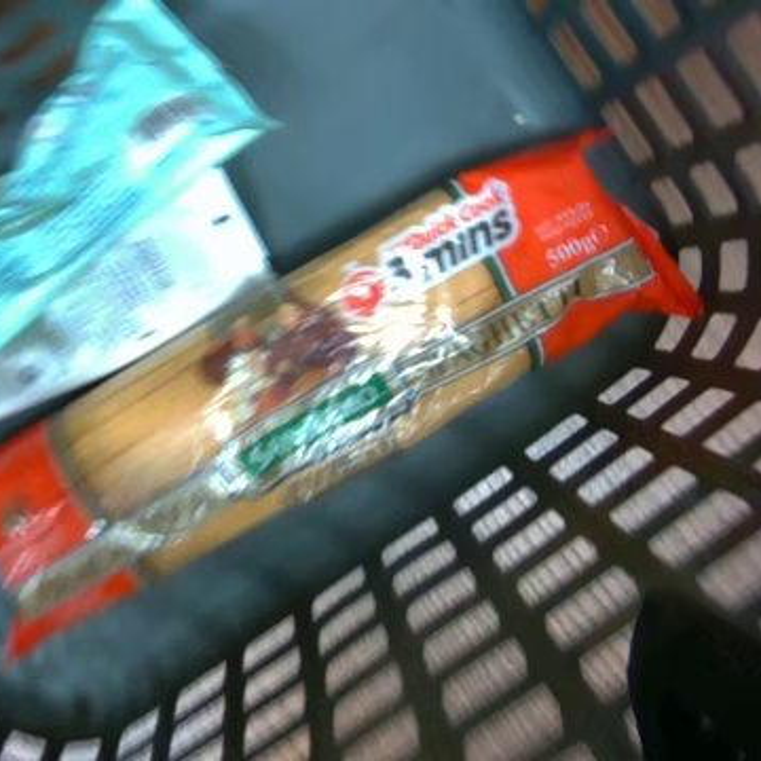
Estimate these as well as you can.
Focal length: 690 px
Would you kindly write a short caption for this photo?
Packaged groceries rest inside a dark plastic basket with slotted sides.
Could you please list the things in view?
Spaghetti packet, teal and white packaging, dark slotted basket
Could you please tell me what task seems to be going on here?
Grocery items seem to be being picked from or placed into a plastic basket.
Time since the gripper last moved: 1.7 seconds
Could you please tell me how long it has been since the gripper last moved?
It has been 1.7 seconds since the gripper last moved.
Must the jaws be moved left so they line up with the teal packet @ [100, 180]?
Yes
